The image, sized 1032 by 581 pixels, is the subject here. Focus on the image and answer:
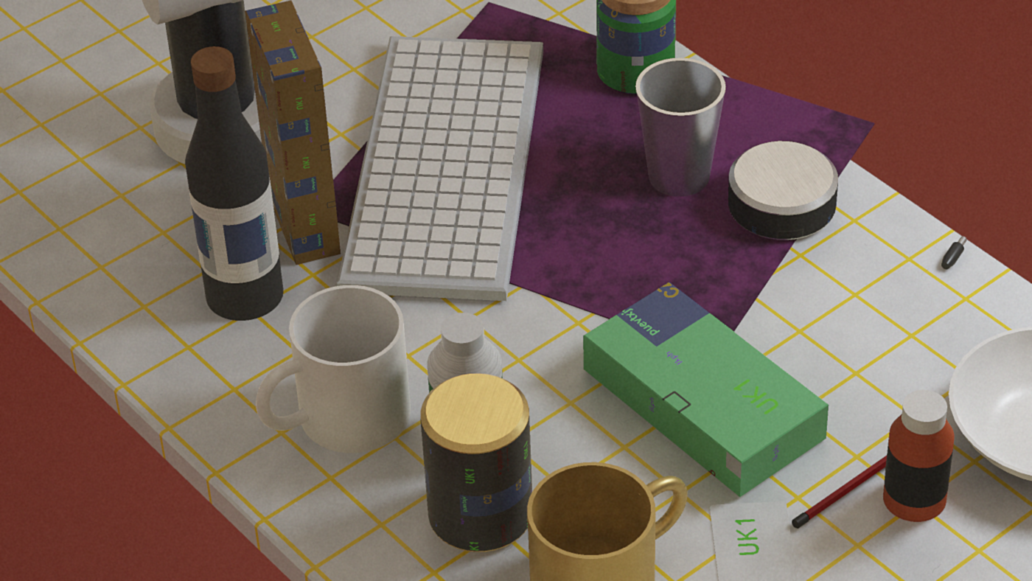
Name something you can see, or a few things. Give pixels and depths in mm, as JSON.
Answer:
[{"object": "can", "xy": [783, 190], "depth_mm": 2073}, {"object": "box", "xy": [294, 130], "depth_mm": 1990}]

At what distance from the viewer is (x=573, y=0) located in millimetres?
2310

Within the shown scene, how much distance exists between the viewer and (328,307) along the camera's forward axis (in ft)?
6.365

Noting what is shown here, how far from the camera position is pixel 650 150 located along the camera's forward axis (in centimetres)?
210.0

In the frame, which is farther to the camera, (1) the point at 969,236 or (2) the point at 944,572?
(1) the point at 969,236

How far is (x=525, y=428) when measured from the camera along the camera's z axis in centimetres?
180.9

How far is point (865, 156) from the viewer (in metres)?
3.473

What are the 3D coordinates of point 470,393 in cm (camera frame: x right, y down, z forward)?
(-3.1, 7.0, 182.5)

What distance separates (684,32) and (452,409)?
1.924 metres

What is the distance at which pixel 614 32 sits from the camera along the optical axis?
85.41 inches

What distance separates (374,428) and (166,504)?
47.21 inches

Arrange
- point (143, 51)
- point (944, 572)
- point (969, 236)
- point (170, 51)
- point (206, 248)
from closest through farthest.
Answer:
point (944, 572) → point (206, 248) → point (170, 51) → point (143, 51) → point (969, 236)

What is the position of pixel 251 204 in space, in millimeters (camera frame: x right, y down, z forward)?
(-194, -63, 1964)

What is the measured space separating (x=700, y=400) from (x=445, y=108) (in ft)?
1.319

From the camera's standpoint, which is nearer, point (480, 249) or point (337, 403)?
point (337, 403)

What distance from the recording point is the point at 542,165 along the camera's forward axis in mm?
2155

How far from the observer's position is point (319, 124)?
1.994m

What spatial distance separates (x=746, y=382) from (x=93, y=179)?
1.906 ft
